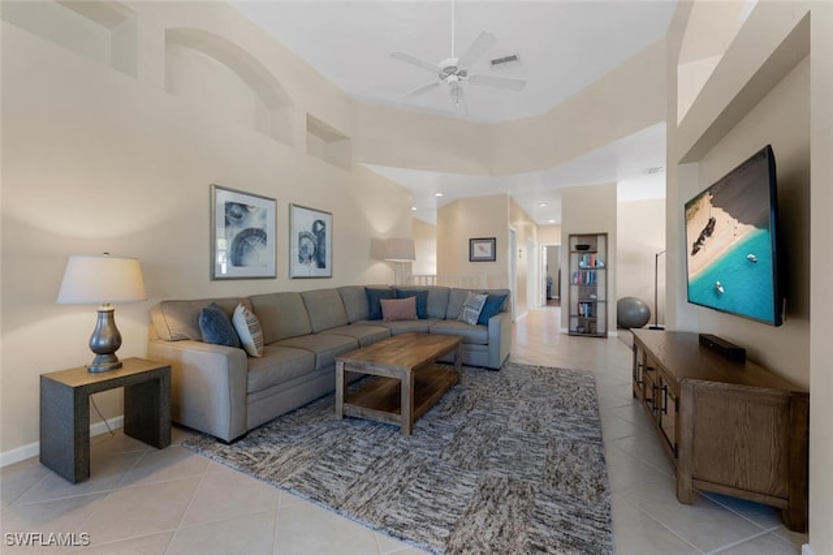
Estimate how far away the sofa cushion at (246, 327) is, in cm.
249.9
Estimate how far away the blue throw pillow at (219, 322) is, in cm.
236.5
